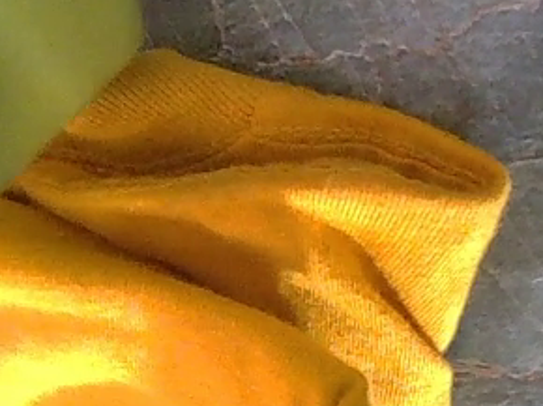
**Where along the depth axis is the orange t-shirt near (x=122, y=377), counting from the camera?**
125 mm.

**Give the depth of the spot at pixel (x=36, y=217) relative to the camera.**
126 mm.

